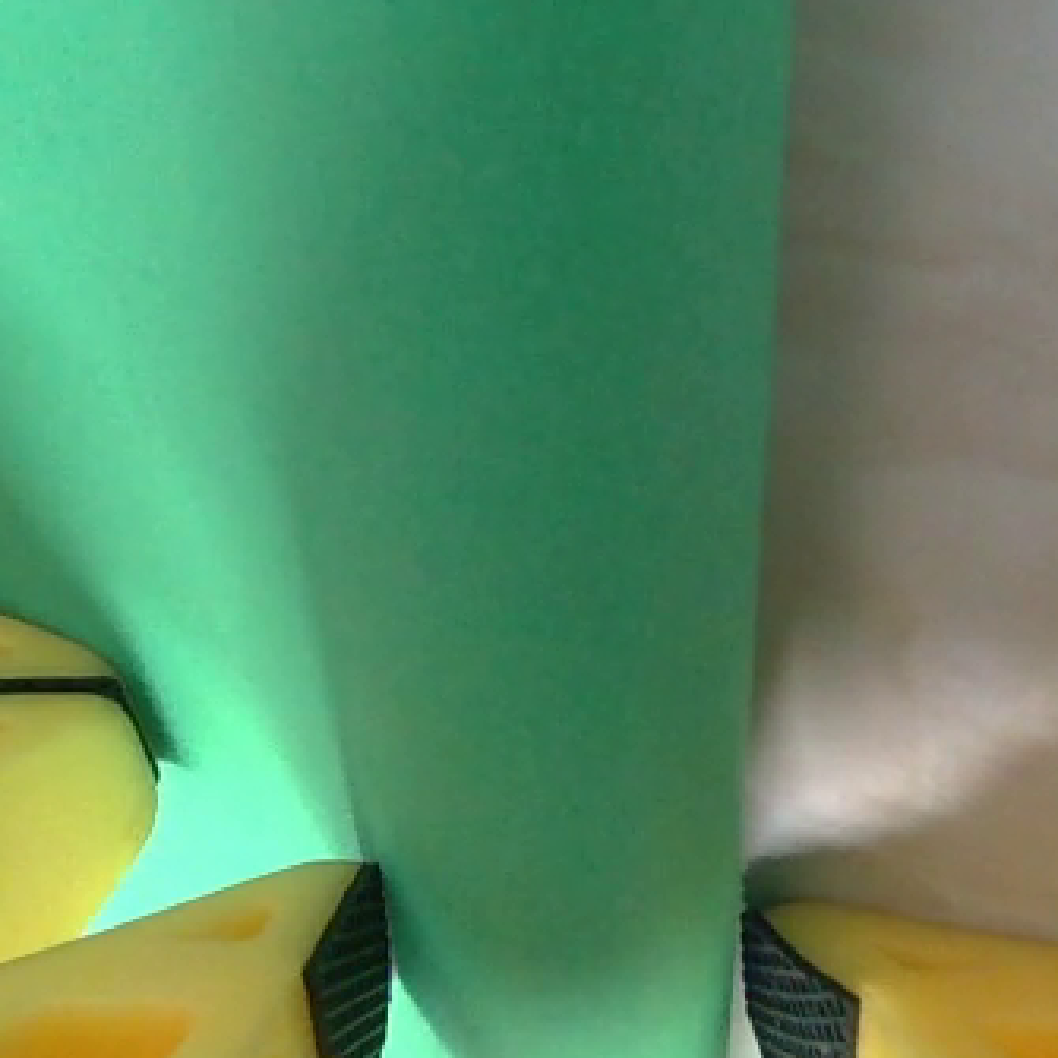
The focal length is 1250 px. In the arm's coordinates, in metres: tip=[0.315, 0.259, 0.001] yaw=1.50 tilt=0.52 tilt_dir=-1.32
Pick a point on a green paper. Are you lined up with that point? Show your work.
Green paper: pixel (260, 74)
Spot straight below the gripper: (602, 918)
Gap right in the picture ≈ -0.017 m
Gap up in the picture ≈ 0.062 m
Picture right, in the arm's axes = (cos(yaw), sin(yaw)) = (cos(1.50), sin(1.50)) = (0.071, 0.997)
Picture up, in the arm's axes = (-sin(yaw), cos(yaw)) = (-0.997, 0.071)
Move = gap right × picture right + gap up × picture up = -0.017 × (0.071, 0.997) + 0.062 × (-0.997, 0.071) = (-0.063, -0.013) m
Goal = tip + move = (0.315, 0.259) + (-0.063, -0.013) = (0.252, 0.246) m
Distance to move = √((-0.063)² + (-0.013)²) = 0.064 m
Lined up (within 0.02 m)? 0.064 ≥ 0.02, so no
